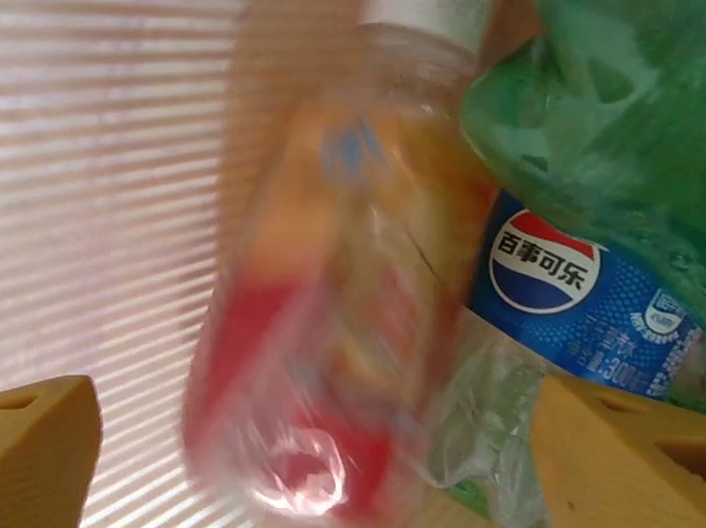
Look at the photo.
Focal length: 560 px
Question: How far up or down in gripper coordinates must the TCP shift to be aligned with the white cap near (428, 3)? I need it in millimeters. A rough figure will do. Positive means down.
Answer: -56

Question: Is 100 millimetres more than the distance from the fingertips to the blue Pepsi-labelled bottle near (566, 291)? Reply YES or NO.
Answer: YES.

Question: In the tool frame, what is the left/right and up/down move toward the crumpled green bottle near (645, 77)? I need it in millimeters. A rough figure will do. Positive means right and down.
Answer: 49, -51

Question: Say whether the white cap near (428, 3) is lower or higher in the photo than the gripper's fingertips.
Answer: Higher.

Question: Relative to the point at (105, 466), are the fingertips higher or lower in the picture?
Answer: Higher.

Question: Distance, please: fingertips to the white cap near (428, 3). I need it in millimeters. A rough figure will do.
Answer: 87

